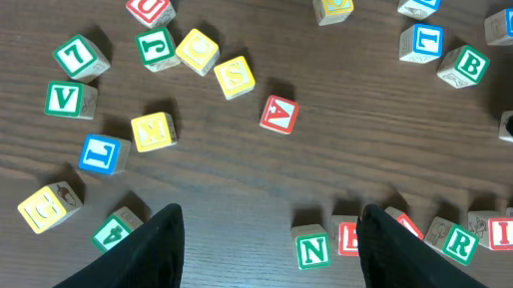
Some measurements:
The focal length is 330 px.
The block at (50, 206) lies at roughly 10.8 inches from the camera.
Edge to edge, the red-rimmed cube at (278, 115) spans 1.2 inches.
The red-rimmed cube at (278, 115) has a depth from the camera of 11.7 inches.
